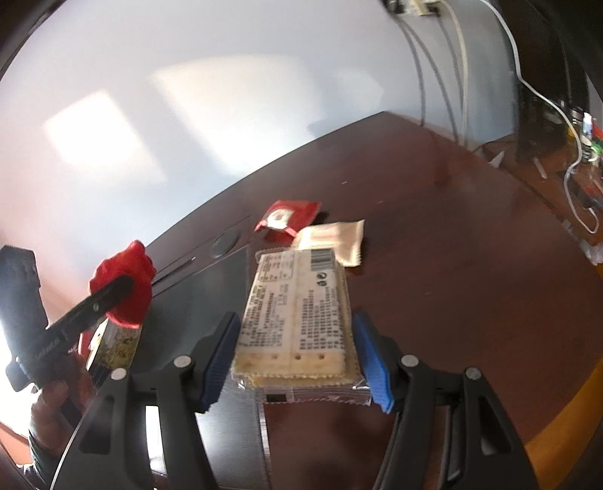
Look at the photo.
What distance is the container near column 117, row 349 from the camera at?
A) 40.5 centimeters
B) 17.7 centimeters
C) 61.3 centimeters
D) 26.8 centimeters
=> D) 26.8 centimeters
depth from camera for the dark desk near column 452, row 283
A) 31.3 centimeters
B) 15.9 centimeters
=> B) 15.9 centimeters
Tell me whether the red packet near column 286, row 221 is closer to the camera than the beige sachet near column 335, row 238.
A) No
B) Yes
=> A) No
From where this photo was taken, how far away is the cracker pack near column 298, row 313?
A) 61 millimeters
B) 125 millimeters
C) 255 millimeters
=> B) 125 millimeters
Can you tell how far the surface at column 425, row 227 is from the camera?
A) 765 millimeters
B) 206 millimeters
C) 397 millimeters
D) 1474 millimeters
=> B) 206 millimeters
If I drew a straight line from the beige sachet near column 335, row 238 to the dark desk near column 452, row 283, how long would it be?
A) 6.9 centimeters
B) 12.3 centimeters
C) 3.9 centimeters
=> B) 12.3 centimeters
